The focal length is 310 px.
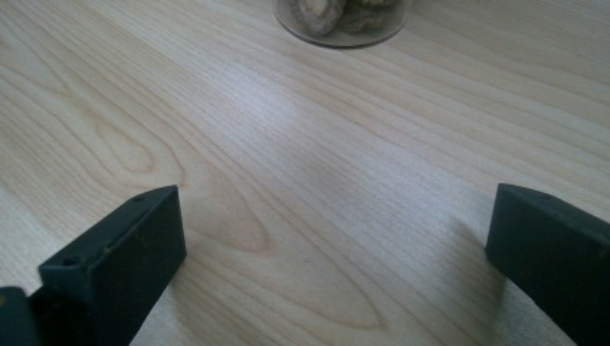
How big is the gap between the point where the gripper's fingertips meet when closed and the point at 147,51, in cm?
8.4

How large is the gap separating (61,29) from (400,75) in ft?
0.42

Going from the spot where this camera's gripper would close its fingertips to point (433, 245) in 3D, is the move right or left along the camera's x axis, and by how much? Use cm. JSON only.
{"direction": "right", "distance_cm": 2.4}

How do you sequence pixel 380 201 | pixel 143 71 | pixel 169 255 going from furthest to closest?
1. pixel 143 71
2. pixel 380 201
3. pixel 169 255

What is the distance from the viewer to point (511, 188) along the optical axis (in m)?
0.06

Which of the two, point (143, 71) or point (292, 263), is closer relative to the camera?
point (292, 263)

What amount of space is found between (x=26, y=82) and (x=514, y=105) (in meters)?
0.16

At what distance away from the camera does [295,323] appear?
7.2cm

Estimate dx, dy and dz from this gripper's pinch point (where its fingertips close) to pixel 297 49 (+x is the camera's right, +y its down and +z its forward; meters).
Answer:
(-0.012, -0.051, 0.002)

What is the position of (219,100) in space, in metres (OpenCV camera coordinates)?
(-0.028, -0.024, 0.103)

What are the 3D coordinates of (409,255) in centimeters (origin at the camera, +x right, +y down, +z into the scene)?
(2.7, 2.1, 7.9)

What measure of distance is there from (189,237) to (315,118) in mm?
51

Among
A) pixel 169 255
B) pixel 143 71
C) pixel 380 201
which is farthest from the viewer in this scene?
pixel 143 71

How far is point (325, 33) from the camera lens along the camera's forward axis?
111mm

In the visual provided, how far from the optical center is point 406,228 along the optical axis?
82 mm

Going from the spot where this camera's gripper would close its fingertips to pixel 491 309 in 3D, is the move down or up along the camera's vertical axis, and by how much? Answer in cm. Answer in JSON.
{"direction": "down", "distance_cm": 2.5}

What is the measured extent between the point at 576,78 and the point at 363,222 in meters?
0.09

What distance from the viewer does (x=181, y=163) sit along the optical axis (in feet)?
0.30

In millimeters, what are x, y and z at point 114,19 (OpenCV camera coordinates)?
(-75, -61, 123)

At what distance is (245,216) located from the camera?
8.4 centimetres

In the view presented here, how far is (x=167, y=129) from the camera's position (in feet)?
0.32

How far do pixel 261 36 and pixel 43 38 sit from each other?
82 mm

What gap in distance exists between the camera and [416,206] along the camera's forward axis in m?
0.09

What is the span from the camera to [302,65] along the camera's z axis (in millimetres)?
110

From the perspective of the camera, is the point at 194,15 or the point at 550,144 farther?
the point at 194,15

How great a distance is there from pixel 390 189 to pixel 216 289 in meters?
0.05

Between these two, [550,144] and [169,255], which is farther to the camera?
[550,144]
